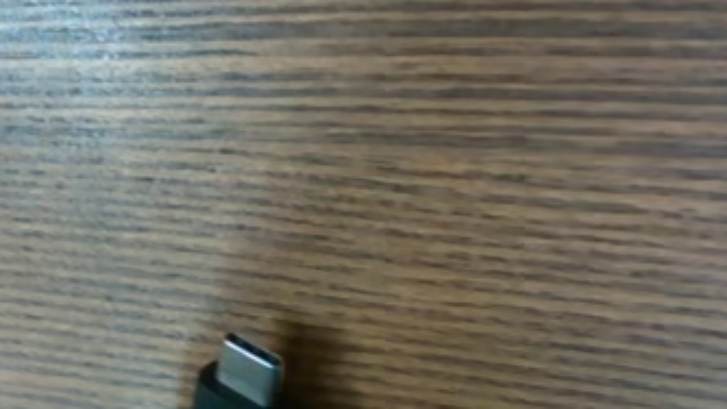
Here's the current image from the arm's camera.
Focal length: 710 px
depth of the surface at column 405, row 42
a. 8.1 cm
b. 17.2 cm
a
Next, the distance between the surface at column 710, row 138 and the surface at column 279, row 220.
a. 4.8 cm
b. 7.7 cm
a
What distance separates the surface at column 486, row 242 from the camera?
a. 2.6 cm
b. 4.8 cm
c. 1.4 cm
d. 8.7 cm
d
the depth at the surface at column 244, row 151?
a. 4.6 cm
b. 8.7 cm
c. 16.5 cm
b
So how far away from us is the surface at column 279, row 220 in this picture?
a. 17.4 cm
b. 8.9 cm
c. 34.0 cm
b
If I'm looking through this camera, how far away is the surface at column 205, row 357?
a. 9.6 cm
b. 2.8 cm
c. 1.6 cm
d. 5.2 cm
a
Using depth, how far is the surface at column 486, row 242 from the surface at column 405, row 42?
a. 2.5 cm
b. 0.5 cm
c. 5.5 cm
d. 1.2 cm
a
